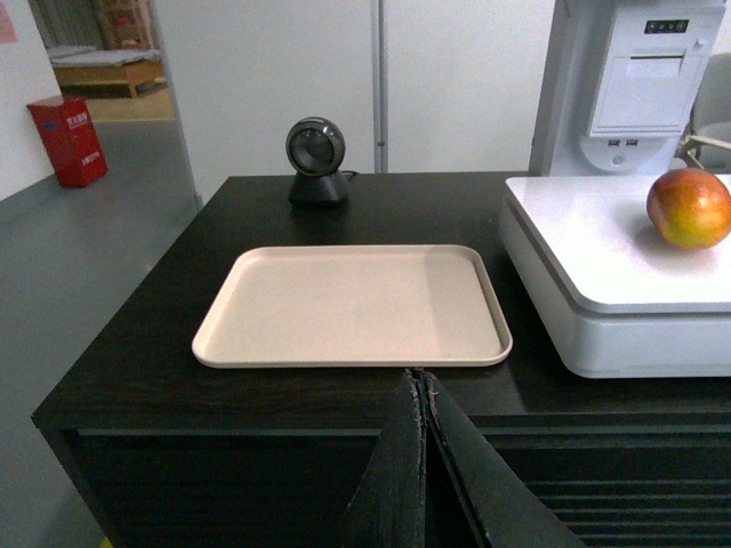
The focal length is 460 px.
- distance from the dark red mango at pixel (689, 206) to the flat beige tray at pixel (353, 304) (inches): 13
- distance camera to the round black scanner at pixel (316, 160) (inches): 28
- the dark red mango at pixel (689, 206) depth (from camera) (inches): 15
